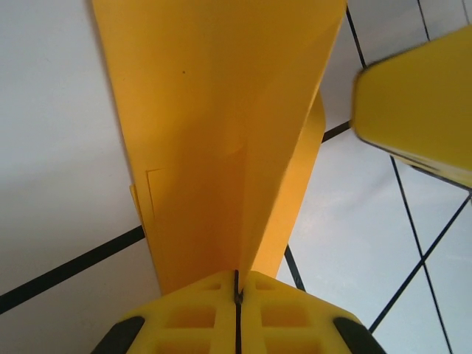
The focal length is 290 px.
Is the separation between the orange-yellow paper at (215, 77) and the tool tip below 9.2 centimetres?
yep

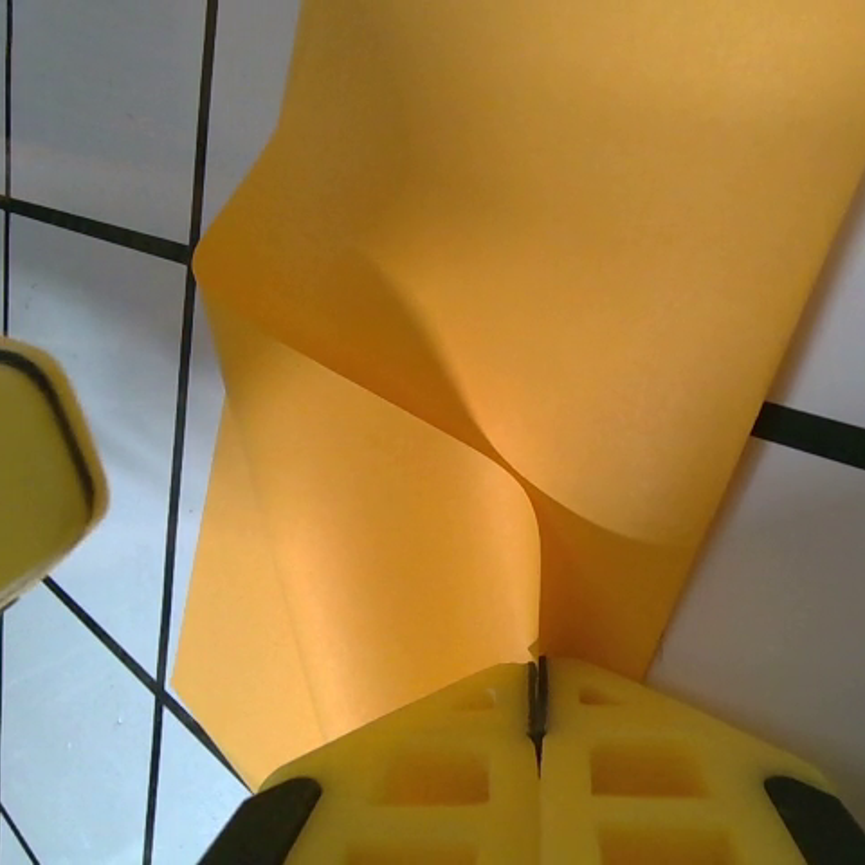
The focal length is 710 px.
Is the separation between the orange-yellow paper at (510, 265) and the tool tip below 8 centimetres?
yep

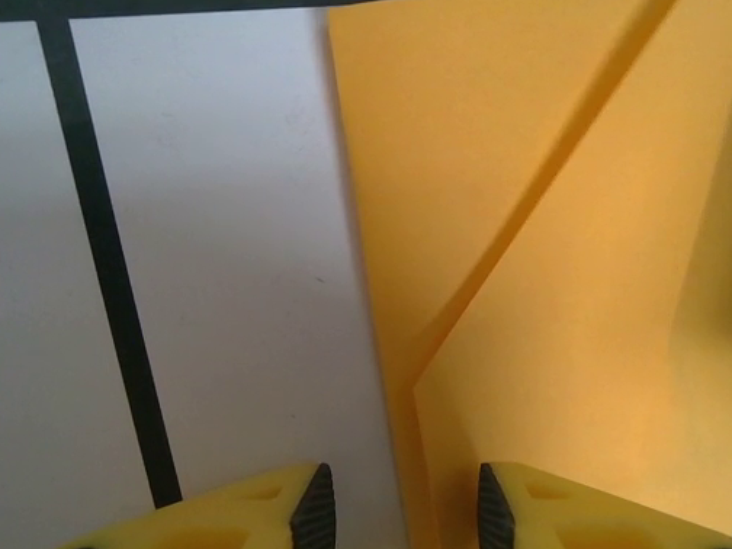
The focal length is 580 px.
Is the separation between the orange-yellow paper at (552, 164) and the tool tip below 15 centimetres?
yep

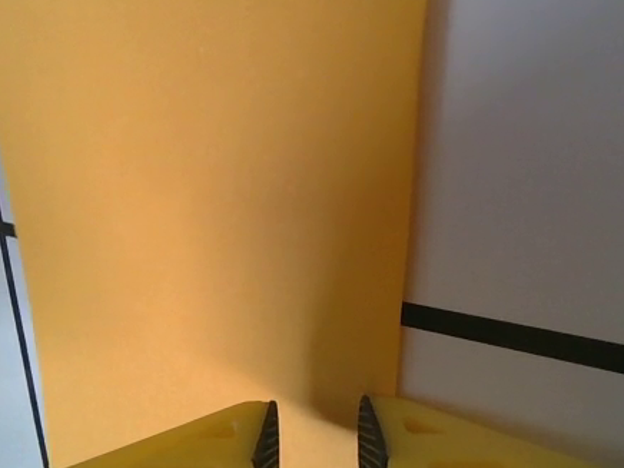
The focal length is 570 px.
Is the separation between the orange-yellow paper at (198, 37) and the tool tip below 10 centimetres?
yep

